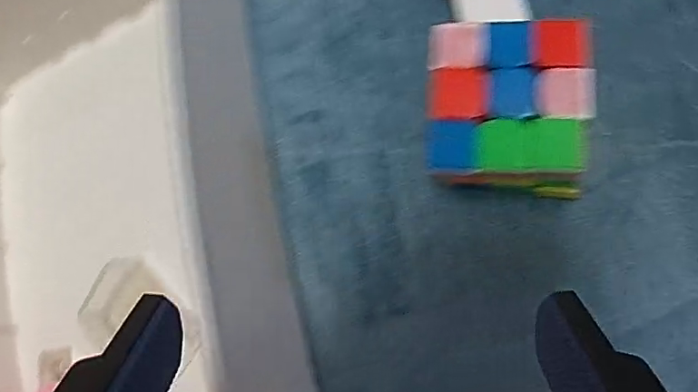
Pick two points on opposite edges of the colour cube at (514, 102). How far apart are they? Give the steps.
Physical span ≈ 5.8 cm
Edges: (427, 100), (593, 104)
Span in pixels = √((593 - 427)² + (104 - 100)²) = 166 px
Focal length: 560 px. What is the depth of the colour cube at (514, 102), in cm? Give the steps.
Depth = focal length · physical span / span in pixels = 560 · 5.8 / 166 = 19.6 cm
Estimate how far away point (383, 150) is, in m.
0.258
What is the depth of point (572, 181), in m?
0.193
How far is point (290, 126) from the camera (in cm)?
27.7
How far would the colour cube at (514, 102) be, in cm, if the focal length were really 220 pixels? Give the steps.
Depth = focal length · physical span / span in pixels = 220 · 5.8 / 166 = 7.7 cm
